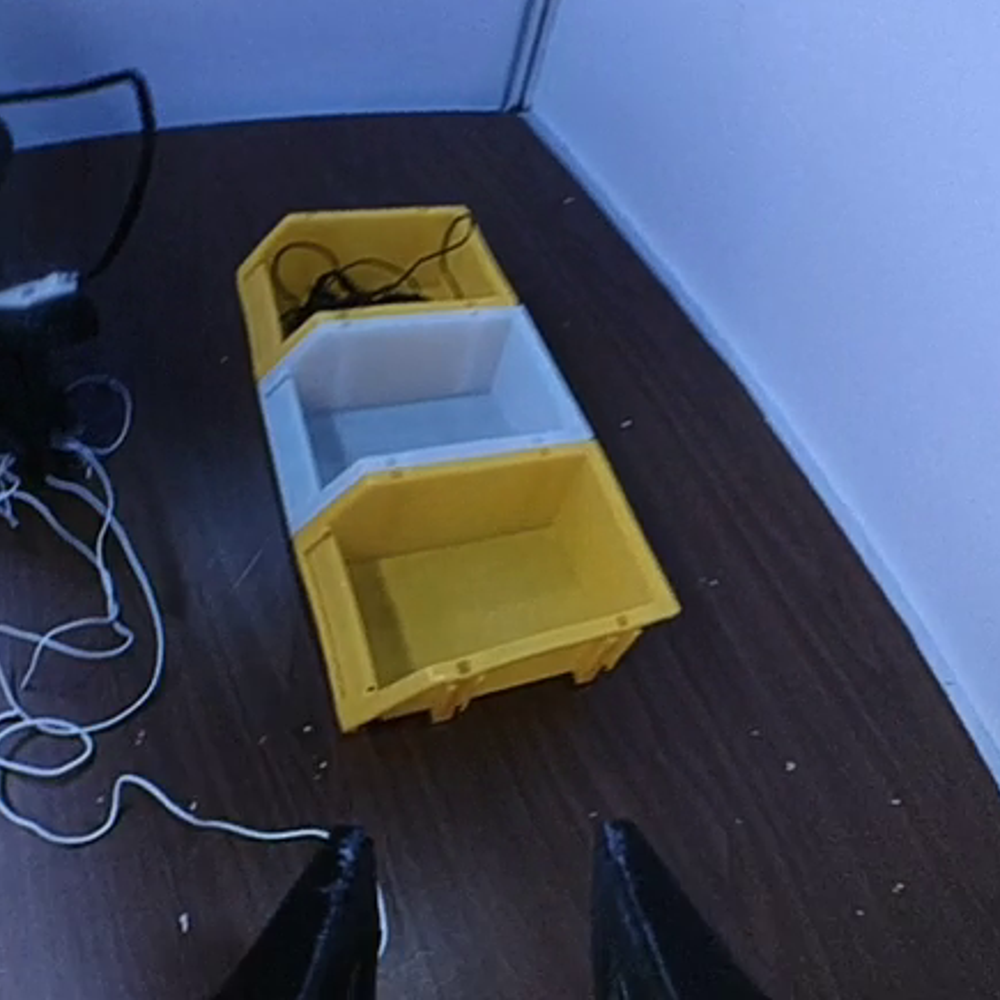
gap fingertips the yellow plastic bin @ (483,575) - 38.4 cm
